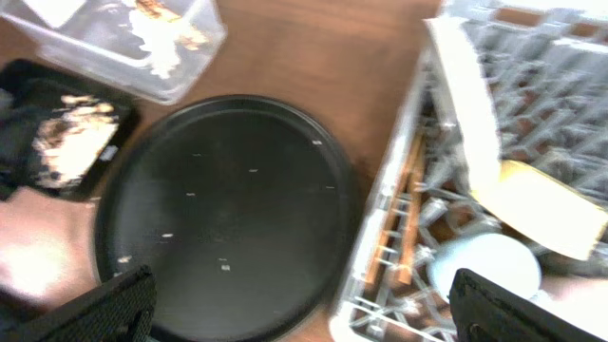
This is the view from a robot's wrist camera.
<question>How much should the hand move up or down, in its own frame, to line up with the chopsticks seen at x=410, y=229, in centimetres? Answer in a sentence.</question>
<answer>Move the gripper 16.2 centimetres down.</answer>
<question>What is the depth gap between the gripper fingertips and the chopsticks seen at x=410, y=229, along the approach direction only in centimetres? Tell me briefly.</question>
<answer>The chopsticks seen at x=410, y=229: 25.6 centimetres.</answer>
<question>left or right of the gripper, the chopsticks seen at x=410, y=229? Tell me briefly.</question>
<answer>Right for the chopsticks seen at x=410, y=229.</answer>
